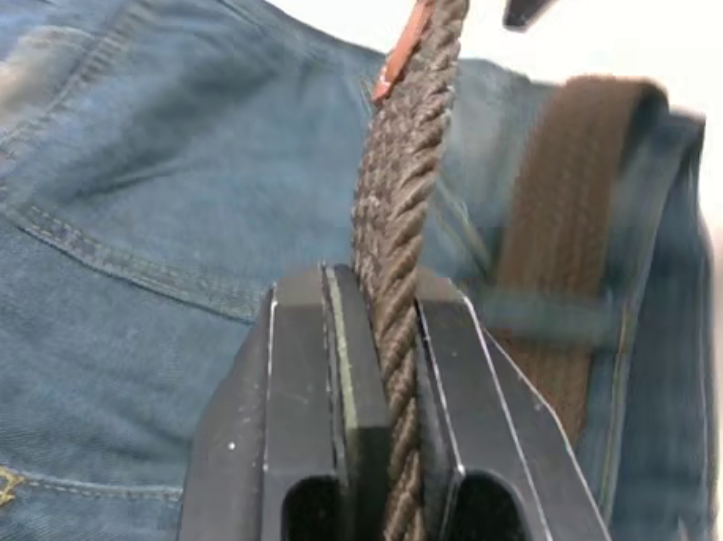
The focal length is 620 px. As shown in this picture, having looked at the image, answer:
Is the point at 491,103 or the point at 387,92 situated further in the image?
the point at 491,103

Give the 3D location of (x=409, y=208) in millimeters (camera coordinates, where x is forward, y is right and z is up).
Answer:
(75, 6, 7)

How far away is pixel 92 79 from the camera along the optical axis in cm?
27.2

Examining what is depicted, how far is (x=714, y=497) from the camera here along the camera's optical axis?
169mm

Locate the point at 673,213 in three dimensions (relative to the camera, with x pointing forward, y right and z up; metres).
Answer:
(0.213, 0.105, 0.019)

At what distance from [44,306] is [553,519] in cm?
19.8

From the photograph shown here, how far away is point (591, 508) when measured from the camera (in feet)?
0.19

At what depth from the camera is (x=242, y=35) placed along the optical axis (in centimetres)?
30.0

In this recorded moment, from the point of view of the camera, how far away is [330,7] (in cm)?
36.4

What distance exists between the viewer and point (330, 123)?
0.904 feet

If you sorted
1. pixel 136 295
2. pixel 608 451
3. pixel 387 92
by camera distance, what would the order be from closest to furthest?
1. pixel 387 92
2. pixel 608 451
3. pixel 136 295

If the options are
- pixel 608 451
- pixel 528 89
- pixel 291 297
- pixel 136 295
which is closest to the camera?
pixel 291 297

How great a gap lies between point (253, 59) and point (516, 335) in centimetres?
19.3

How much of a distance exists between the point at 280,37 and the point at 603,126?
17.1 centimetres

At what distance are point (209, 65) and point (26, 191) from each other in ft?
0.33

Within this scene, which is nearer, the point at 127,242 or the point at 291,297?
the point at 291,297

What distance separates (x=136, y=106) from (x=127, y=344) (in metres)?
0.11

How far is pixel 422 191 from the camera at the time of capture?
7.6cm

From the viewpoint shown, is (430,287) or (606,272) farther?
(606,272)

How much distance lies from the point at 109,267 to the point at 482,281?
0.13m

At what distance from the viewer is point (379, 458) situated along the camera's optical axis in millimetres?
61

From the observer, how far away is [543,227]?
0.19 metres

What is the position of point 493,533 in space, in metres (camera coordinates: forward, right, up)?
(0.058, 0.012, -0.024)
